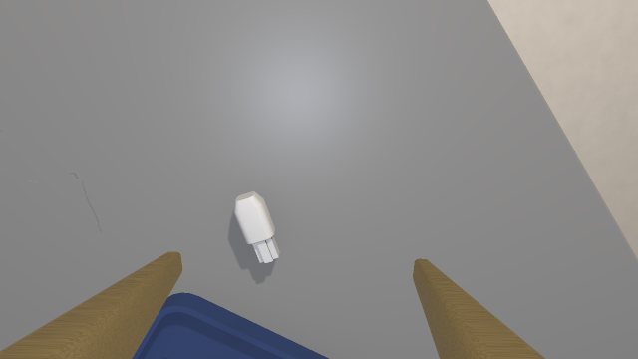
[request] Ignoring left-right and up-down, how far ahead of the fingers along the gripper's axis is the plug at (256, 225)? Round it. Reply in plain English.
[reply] The fingertips would draw level with the plug at (256, 225) after a forward move of 5 centimeters.
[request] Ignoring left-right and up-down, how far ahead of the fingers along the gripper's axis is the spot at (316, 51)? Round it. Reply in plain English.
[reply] The fingertips would draw level with the spot at (316, 51) after a forward move of 7 centimeters.
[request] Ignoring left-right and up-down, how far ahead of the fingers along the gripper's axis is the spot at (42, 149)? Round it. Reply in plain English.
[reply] The fingertips would draw level with the spot at (42, 149) after a forward move of 6 centimeters.
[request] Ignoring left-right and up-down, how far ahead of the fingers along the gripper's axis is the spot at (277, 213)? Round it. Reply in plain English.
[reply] The fingertips would draw level with the spot at (277, 213) after a forward move of 7 centimeters.
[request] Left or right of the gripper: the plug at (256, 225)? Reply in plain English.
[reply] Relative to the gripper, the plug at (256, 225) is on the left.
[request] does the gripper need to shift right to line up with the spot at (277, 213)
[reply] nope
